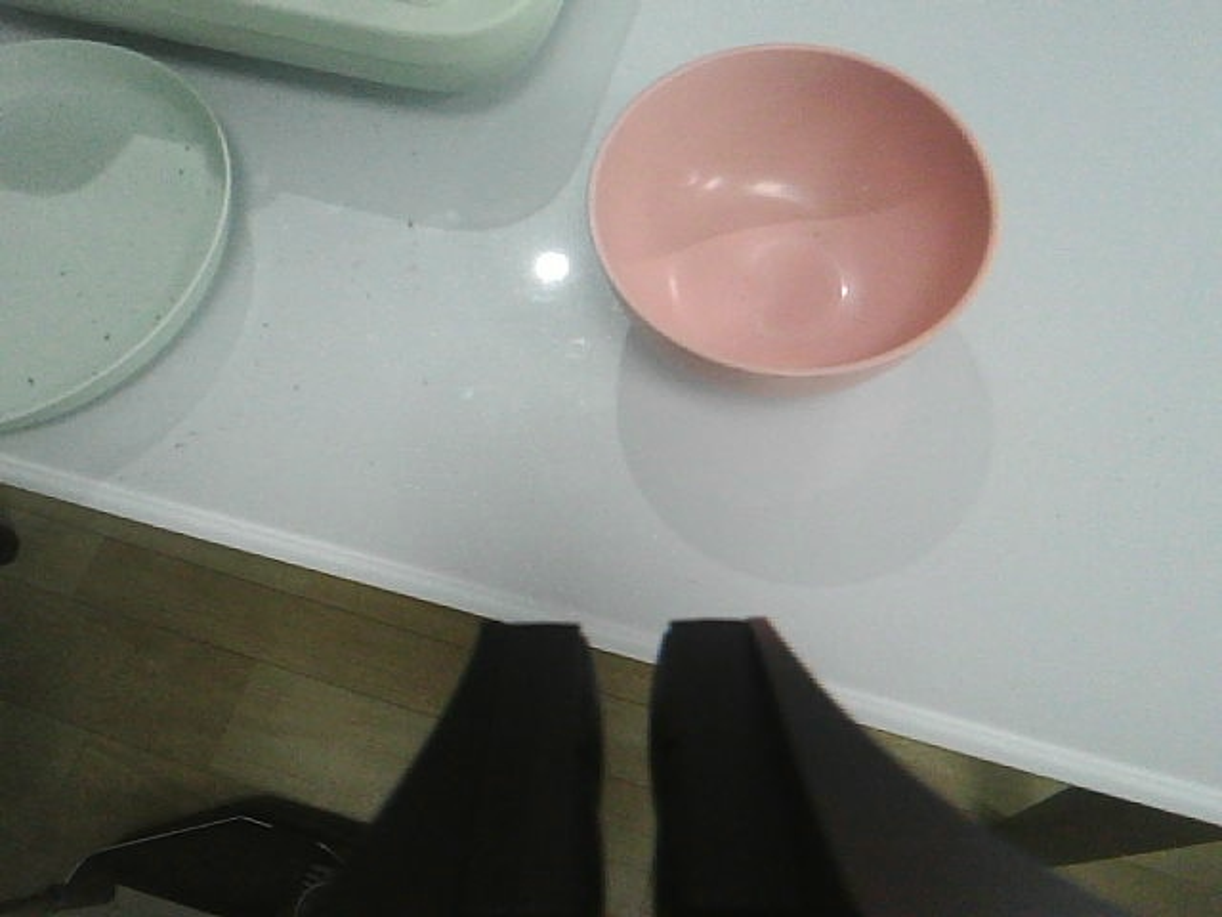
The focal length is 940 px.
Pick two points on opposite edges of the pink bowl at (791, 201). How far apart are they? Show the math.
True span ≈ 13.2 cm
Opposite edges: (590, 211), (993, 211)
Span in the image = 993 − 590 = 403 px
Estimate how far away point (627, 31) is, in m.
0.424
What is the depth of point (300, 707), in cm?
109.5
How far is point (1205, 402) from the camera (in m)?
0.342
